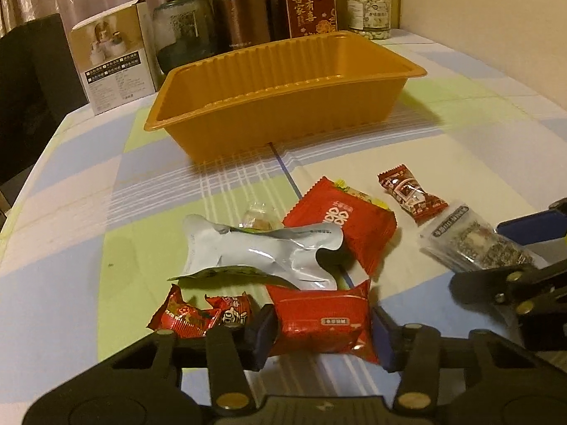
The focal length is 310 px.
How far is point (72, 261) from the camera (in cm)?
20.7
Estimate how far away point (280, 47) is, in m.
0.375
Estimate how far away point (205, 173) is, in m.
0.276
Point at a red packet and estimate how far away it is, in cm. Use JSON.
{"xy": [368, 226], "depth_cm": 18.4}
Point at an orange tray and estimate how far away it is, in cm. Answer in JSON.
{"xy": [239, 100], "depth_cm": 23.6}
